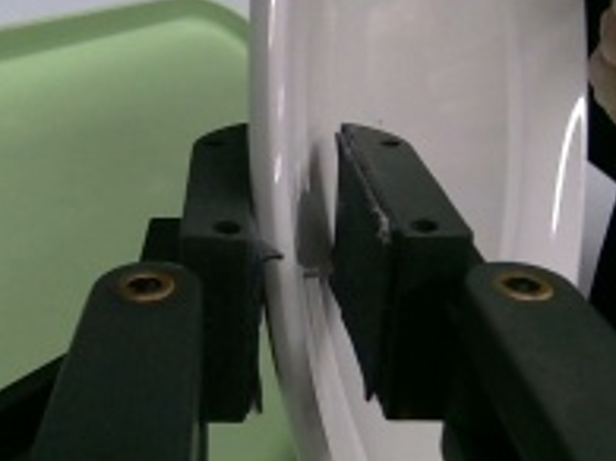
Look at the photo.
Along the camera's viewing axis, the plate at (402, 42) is 17.0 cm out.
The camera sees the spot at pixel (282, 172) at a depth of 9.0 cm.
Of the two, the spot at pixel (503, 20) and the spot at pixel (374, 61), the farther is the spot at pixel (503, 20).
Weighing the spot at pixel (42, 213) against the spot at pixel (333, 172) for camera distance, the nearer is the spot at pixel (333, 172).
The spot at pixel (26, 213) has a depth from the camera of 21.9 cm.
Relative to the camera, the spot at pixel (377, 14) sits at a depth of 16.0 cm.
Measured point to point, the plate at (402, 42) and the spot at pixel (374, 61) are 1.3 cm apart.
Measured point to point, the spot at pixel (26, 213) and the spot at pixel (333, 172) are 13.8 cm apart.
